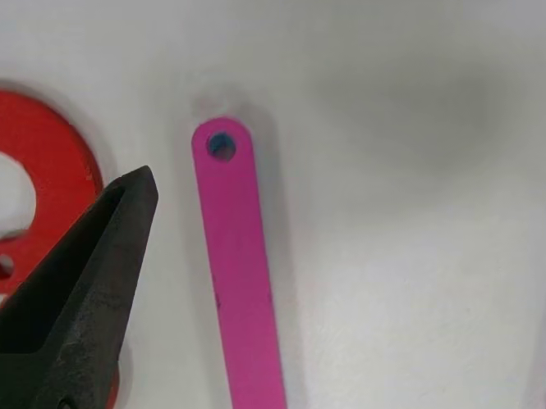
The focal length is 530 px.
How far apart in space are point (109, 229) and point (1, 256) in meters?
0.117

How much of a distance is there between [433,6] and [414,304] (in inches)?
4.26

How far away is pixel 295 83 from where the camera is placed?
0.595 ft

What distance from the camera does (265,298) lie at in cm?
18.9

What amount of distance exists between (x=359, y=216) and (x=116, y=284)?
0.108m

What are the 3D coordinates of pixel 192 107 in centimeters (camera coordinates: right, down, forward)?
(-2.7, -3.3, 18.4)

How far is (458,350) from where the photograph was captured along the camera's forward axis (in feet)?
0.666

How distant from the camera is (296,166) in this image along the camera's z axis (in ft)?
0.616

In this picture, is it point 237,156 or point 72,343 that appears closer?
point 72,343

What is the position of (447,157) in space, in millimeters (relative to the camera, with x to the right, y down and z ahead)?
(63, -17, 185)

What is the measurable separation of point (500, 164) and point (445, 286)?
0.165ft

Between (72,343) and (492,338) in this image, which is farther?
(492,338)

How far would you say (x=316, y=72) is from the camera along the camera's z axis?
0.180m

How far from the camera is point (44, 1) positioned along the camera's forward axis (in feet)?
0.586

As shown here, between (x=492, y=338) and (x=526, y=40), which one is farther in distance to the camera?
(x=492, y=338)

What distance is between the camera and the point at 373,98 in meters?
0.182

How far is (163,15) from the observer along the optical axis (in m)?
0.178
